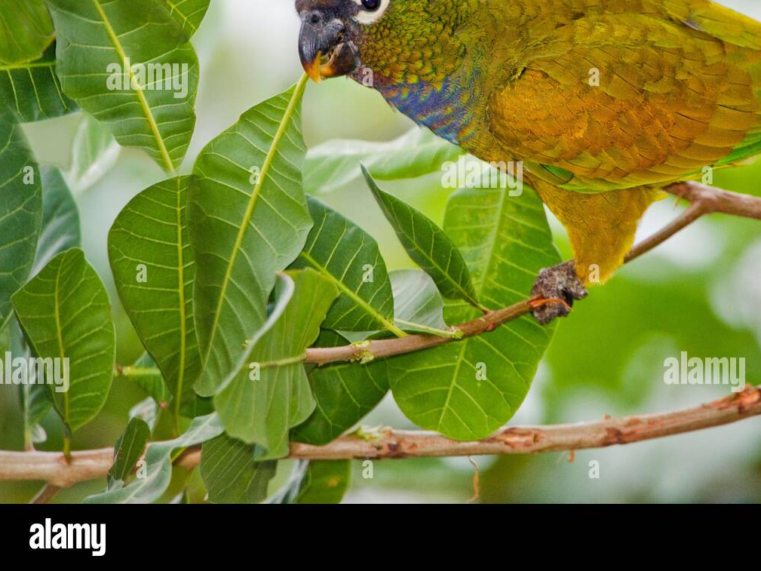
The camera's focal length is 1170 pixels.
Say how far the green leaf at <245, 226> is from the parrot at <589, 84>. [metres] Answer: roughly 0.143 meters
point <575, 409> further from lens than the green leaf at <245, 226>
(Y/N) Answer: Y
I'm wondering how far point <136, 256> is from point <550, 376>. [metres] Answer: roughly 0.251 meters
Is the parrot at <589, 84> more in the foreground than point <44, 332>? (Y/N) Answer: N
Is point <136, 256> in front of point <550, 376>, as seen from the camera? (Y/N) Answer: Y
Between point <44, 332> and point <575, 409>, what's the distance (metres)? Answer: roughly 0.260 meters
